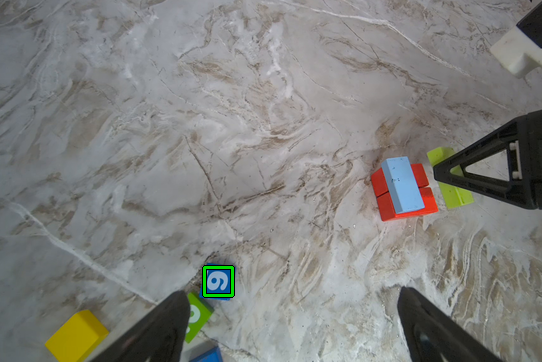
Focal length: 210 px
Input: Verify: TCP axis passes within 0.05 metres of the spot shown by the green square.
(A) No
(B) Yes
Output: (A) No
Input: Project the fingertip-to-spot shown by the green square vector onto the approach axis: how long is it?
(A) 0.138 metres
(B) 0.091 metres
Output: (B) 0.091 metres
